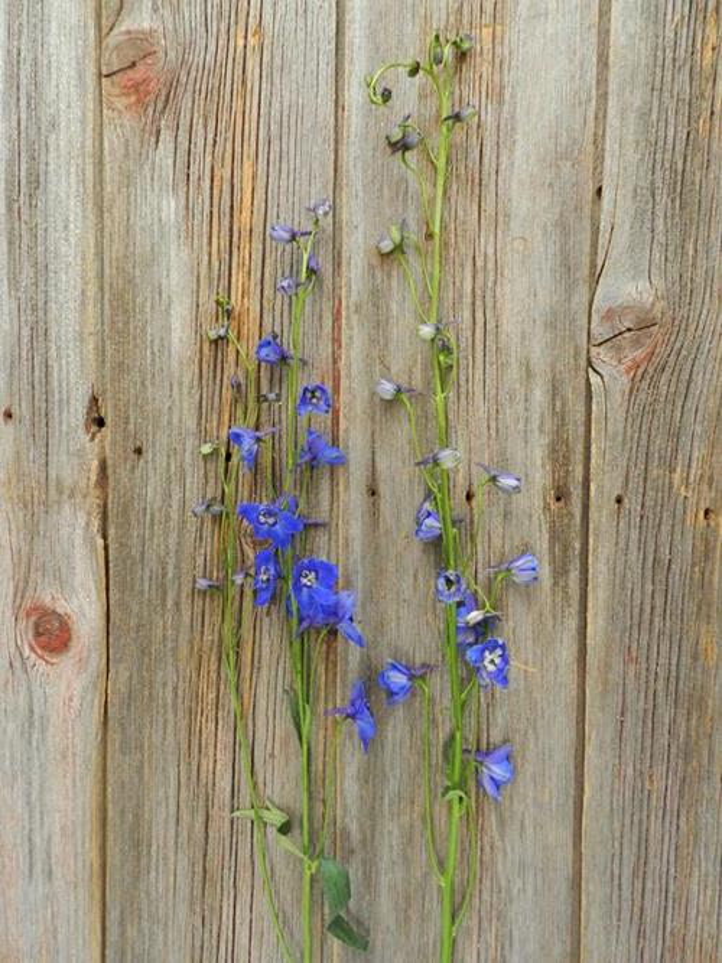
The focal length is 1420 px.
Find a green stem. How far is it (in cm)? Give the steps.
Location: (429, 781)
Endpoints: (423, 679), (439, 884)
Span in pixels = √((439 - 423)² + (884 - 679)²) = 206 px
Real span ≈ 12.2 cm
Depth = focal length × real span / span in pixels = 1420 × 12.2 / 206 = 84.1 cm
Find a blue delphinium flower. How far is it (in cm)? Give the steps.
Location: (358, 713)
Endpoints: (351, 687), (367, 751)
Span in pixels = √((367 - 351)² + (751 - 687)²) = 66 px
Real span ≈ 3.9 cm
Depth = focal length × real span / span in pixels = 1420 × 3.9 / 66 = 83.9 cm
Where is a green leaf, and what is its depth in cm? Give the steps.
Location: (293, 711)
Endpoints: (288, 689), (299, 744)
Span in pixels = √((299 - 288)² + (744 - 689)²) = 56 px
Real span ≈ 3.4 cm
Depth = focal length × real span / span in pixels = 1420 × 3.4 / 56 = 86.2 cm
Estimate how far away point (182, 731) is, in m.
0.884
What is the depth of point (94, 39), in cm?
87.4
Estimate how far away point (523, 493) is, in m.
0.850
